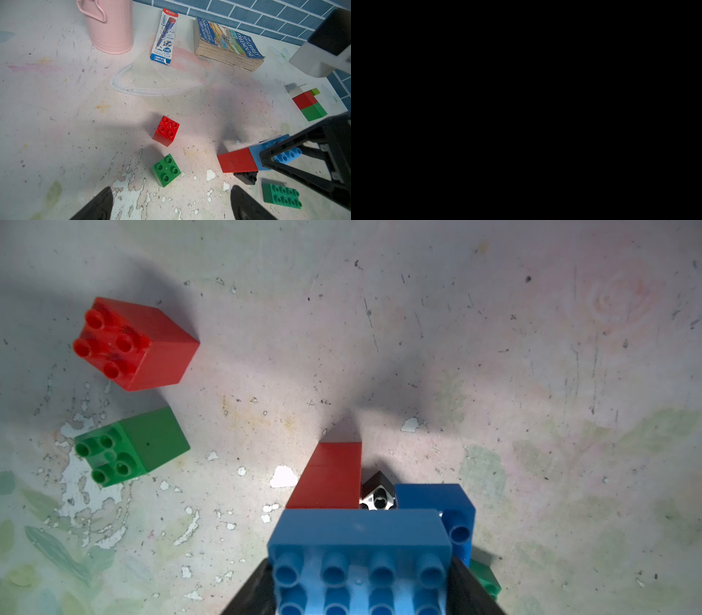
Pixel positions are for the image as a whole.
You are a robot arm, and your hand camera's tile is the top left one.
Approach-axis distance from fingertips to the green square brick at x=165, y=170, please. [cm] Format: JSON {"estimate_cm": 6.4}
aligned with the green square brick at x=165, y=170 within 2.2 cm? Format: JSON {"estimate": false}
